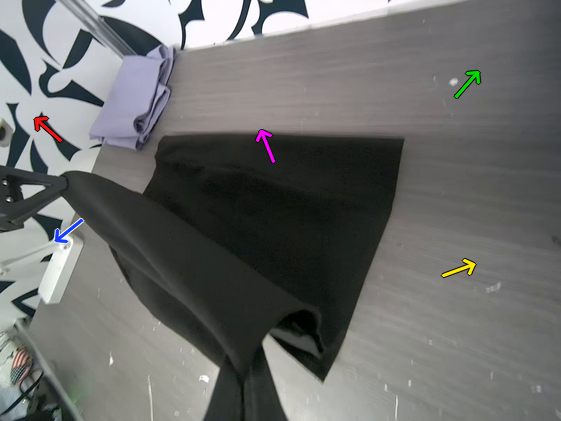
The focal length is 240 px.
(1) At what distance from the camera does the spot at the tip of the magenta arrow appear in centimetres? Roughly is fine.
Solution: Roughly 39 centimeters.
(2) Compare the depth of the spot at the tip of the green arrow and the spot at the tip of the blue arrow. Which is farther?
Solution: The spot at the tip of the blue arrow.
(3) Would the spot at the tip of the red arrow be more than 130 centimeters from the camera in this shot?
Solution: No.
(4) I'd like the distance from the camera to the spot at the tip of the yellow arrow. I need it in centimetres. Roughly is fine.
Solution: Roughly 25 centimeters.
